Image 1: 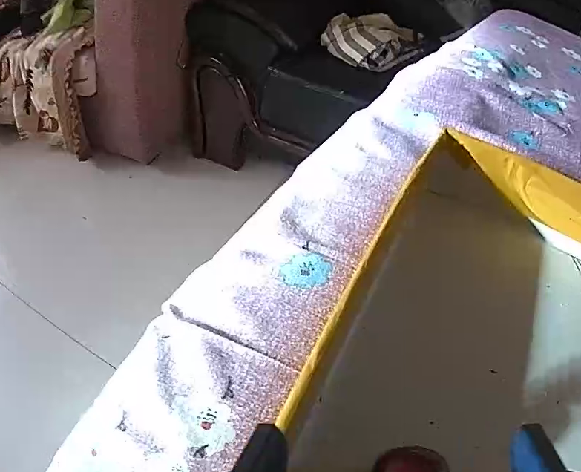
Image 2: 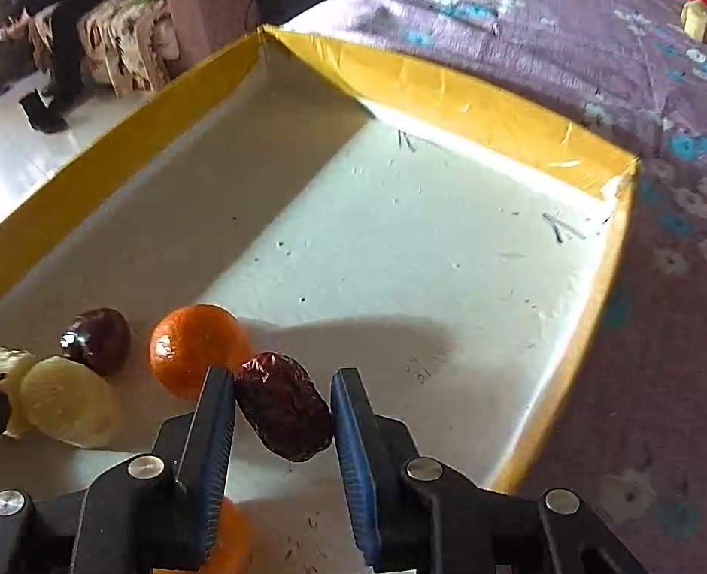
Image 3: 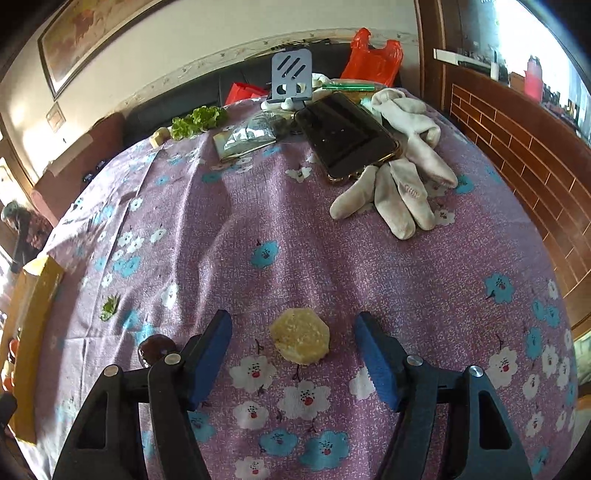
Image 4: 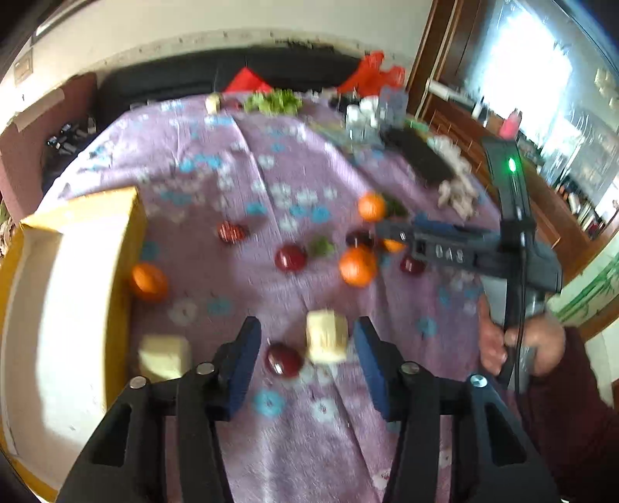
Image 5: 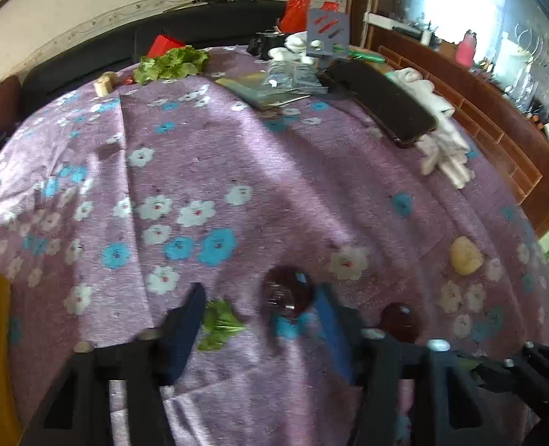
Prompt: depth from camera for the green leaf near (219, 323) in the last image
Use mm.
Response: 117 mm

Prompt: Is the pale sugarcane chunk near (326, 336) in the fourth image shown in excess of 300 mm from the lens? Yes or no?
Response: no

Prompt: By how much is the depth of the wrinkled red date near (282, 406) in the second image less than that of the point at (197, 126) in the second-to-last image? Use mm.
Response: 256 mm

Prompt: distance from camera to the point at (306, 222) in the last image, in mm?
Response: 158 mm

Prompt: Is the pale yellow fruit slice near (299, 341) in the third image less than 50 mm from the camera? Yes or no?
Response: no

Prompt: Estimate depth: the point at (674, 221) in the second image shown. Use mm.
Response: 206 mm

